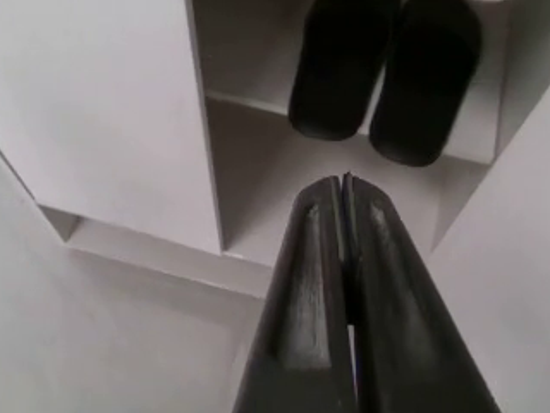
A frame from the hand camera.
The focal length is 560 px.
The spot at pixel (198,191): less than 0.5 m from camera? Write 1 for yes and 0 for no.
0
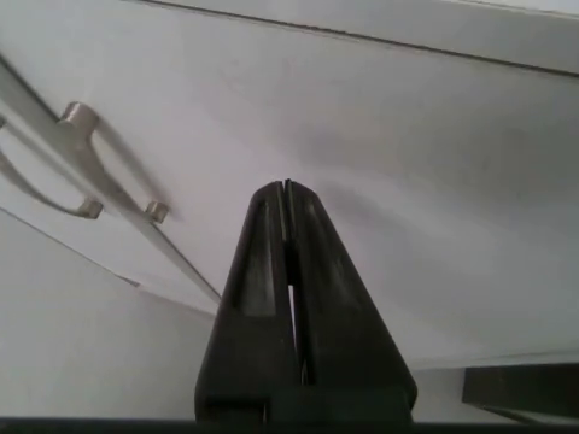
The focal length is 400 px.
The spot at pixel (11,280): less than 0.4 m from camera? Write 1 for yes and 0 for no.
0
